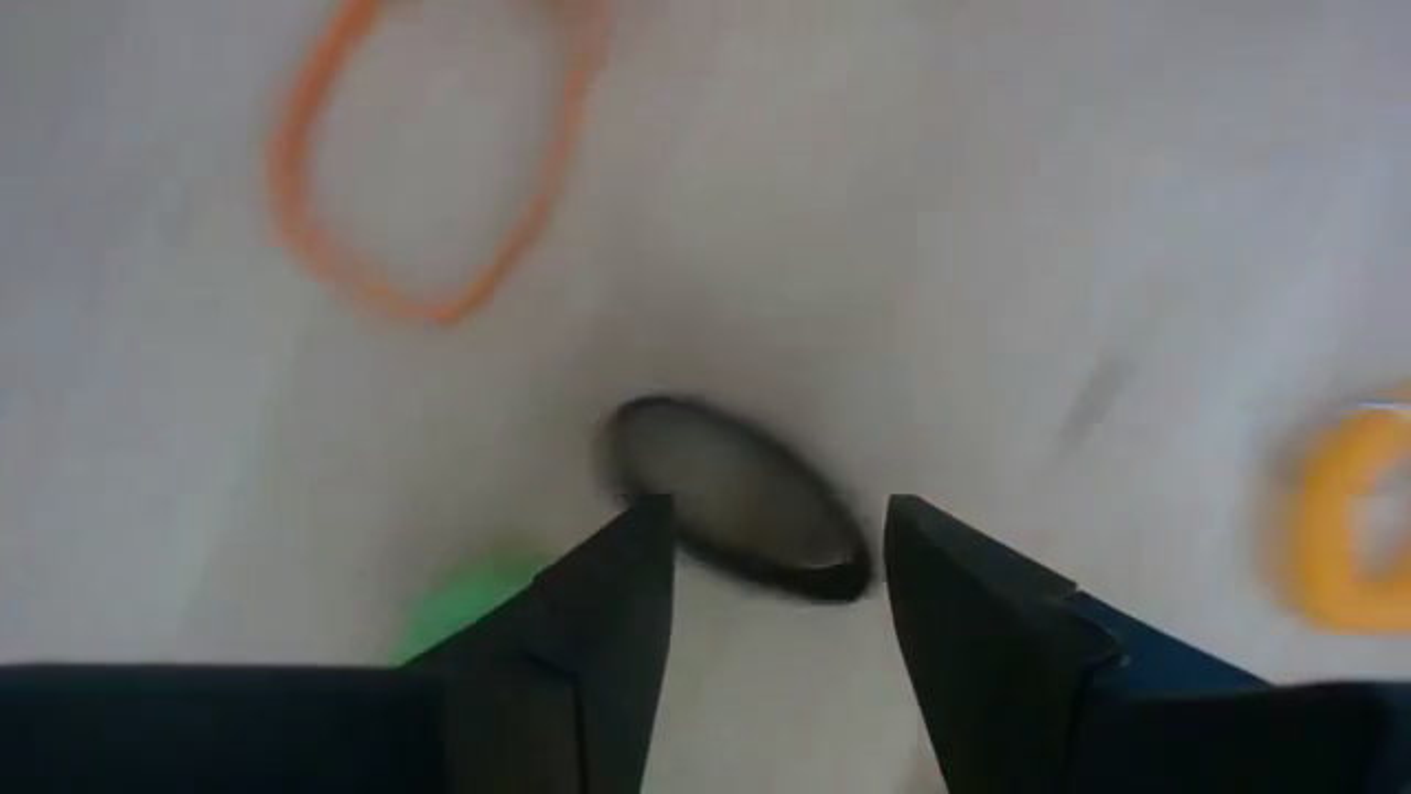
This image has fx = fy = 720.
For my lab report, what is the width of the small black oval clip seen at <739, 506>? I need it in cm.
2.7 cm
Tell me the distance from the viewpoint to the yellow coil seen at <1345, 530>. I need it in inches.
6.0 in
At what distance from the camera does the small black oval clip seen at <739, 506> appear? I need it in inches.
5.4 in
